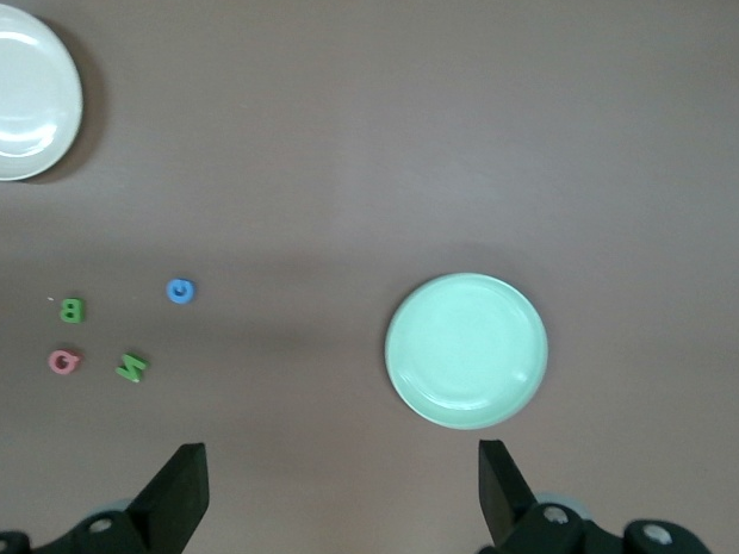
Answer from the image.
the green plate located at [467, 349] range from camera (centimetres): 58.8
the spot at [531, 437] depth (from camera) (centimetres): 60.5
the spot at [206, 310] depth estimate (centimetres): 59.2
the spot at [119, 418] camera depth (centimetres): 61.2
